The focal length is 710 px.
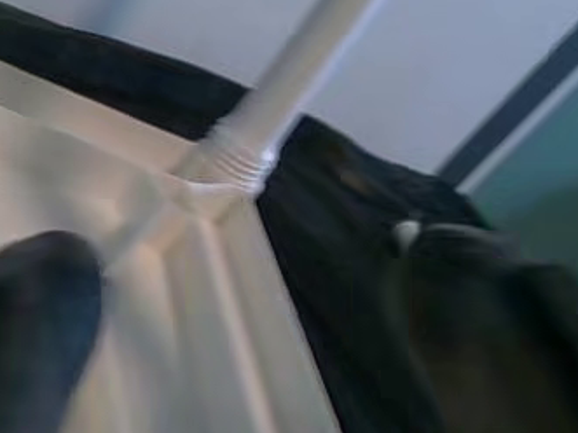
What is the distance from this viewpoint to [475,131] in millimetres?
947

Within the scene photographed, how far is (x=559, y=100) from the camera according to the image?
993 millimetres

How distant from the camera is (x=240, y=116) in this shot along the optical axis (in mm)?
428

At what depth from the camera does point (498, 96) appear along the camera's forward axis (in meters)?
0.93

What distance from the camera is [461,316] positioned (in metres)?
0.09
